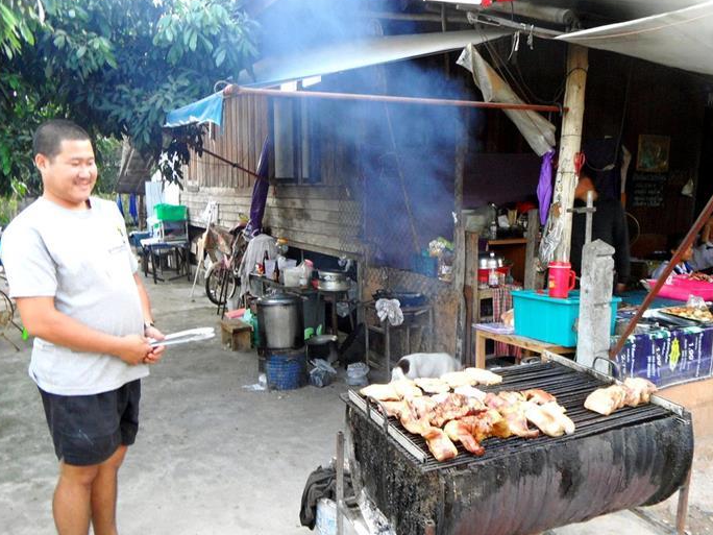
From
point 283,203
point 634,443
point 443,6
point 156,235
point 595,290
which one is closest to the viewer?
point 634,443

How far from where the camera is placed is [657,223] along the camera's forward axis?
26.0 feet

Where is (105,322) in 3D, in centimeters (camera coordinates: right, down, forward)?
(-129, 29, 288)

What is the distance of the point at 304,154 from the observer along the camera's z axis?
29.4ft

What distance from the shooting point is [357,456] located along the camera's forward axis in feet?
9.89

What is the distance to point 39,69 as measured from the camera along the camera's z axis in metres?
6.16

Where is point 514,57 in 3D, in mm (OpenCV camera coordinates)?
(1481, -1967, 5447)

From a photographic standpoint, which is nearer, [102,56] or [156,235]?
[102,56]

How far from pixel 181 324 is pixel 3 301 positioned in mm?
4715

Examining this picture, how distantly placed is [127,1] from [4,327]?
582 centimetres

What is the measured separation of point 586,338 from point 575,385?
2.43ft

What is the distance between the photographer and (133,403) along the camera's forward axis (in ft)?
10.5

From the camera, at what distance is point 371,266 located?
7.76m

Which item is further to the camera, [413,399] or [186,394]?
[186,394]

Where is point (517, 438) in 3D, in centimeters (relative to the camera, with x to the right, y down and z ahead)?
(75, 80, 266)

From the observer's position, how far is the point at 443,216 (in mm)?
6804

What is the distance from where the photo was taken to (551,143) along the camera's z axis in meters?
4.96

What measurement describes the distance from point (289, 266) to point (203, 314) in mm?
2743

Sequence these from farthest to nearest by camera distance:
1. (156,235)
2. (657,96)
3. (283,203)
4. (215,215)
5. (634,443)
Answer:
1. (156,235)
2. (215,215)
3. (283,203)
4. (657,96)
5. (634,443)

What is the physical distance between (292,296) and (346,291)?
1098 mm

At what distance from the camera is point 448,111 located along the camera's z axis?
21.0 ft

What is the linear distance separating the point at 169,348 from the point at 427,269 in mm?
4159
